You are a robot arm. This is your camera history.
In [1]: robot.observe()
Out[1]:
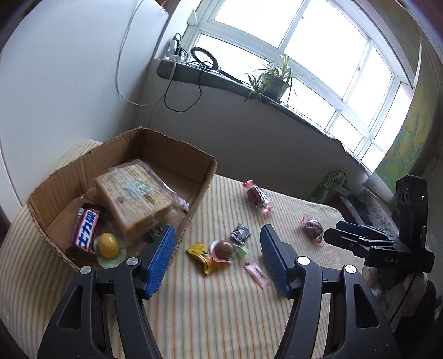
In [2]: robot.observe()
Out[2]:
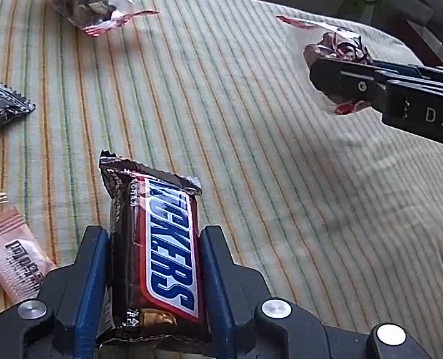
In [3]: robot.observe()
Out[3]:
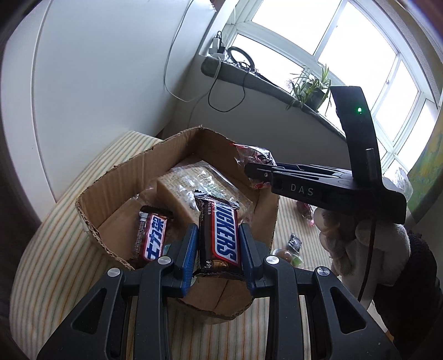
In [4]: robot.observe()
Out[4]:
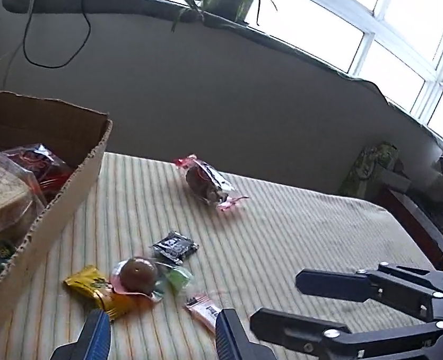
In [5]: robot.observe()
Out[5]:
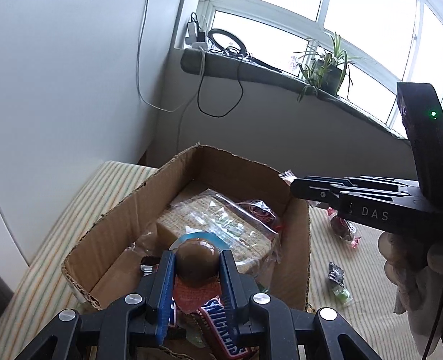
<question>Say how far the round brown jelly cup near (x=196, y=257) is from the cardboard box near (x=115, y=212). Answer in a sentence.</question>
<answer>The real-world distance between the round brown jelly cup near (x=196, y=257) and the cardboard box near (x=115, y=212) is approximately 10.1cm.</answer>
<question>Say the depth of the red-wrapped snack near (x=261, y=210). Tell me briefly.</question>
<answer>The camera depth at the red-wrapped snack near (x=261, y=210) is 26.2cm.</answer>
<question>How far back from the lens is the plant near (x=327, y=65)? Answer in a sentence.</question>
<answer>The plant near (x=327, y=65) has a depth from the camera of 61.1cm.</answer>
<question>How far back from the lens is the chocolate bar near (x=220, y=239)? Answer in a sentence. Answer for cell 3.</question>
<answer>In camera coordinates, the chocolate bar near (x=220, y=239) has a depth of 10.4cm.</answer>
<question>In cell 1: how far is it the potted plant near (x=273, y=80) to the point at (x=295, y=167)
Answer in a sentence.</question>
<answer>Between the potted plant near (x=273, y=80) and the point at (x=295, y=167), the distance is 47.7cm.</answer>
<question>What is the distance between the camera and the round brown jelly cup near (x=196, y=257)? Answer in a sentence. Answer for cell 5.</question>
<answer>The round brown jelly cup near (x=196, y=257) is at a depth of 10.8cm.</answer>
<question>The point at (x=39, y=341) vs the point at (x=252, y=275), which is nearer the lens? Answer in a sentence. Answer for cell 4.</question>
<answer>Comparing the point at (x=39, y=341) and the point at (x=252, y=275), the smaller distance from the camera belongs to the point at (x=39, y=341).</answer>
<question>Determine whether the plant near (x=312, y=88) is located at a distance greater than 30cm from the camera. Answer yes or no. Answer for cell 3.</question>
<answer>yes</answer>
